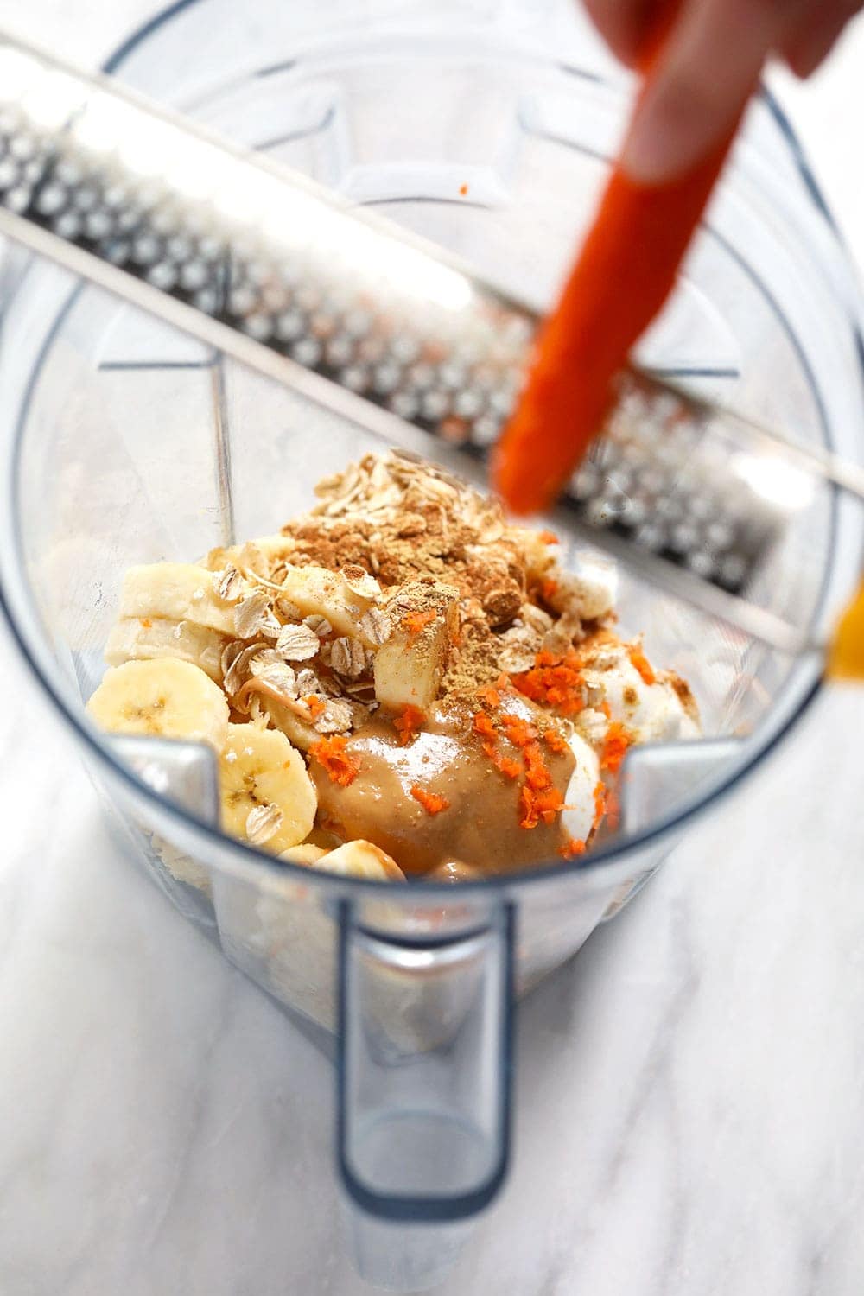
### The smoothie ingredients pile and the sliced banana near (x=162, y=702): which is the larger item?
That would be the smoothie ingredients pile.

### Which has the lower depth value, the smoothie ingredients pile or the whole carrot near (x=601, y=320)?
Looks like the whole carrot.

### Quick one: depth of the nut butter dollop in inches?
It's 17.2 inches away.

